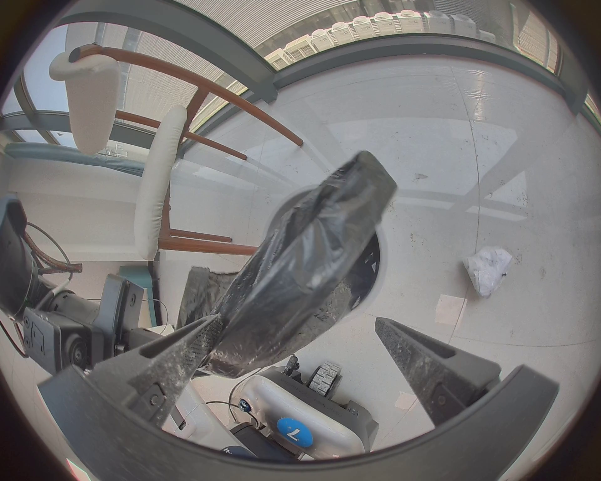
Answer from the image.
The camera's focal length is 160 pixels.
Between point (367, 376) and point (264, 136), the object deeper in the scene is point (264, 136).
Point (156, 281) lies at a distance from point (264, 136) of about 271.5 cm.
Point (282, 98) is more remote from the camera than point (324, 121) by 12.0 cm.
